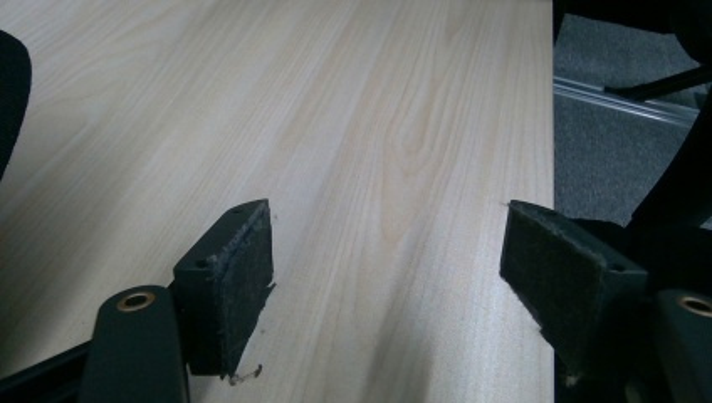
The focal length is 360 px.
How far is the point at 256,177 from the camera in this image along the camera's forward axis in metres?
0.167

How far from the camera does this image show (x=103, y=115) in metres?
0.182

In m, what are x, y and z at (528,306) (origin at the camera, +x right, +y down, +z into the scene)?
(0.043, 0.026, 0.089)

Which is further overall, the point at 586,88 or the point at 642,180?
the point at 586,88

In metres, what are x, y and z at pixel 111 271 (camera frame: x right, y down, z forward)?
(-0.094, 0.027, 0.139)

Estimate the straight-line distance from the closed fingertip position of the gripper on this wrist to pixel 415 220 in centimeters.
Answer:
5.0

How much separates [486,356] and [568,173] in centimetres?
100.6

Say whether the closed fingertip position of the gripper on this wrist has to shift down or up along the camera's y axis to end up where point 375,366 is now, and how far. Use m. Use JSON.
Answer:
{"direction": "down", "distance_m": 0.052}

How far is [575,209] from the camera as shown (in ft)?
3.006

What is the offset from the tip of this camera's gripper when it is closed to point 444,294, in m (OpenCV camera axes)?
(0.025, 0.030, 0.030)

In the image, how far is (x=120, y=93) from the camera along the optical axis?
19.0 centimetres

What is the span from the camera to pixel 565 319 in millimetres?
76

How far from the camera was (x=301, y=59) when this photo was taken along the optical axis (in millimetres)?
214

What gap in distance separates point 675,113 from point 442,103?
1.329 meters

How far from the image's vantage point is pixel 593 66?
4.031 ft

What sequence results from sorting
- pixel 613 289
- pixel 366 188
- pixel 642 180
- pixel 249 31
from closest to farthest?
pixel 613 289, pixel 366 188, pixel 249 31, pixel 642 180

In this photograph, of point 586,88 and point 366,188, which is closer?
point 366,188

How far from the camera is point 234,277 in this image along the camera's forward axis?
0.074 metres

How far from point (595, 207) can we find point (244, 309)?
105.7cm

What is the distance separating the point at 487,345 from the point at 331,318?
5.8 centimetres

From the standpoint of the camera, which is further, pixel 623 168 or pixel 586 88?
pixel 586 88

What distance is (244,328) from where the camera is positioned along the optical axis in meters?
0.081

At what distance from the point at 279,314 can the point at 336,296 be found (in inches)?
0.88

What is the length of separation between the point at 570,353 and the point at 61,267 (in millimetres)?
170

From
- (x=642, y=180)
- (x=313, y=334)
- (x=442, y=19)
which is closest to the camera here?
(x=313, y=334)

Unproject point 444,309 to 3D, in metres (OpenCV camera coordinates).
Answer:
(0.034, 0.042, 0.139)

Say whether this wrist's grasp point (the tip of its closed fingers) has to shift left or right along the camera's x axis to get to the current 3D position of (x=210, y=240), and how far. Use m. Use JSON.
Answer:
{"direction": "left", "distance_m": 0.041}
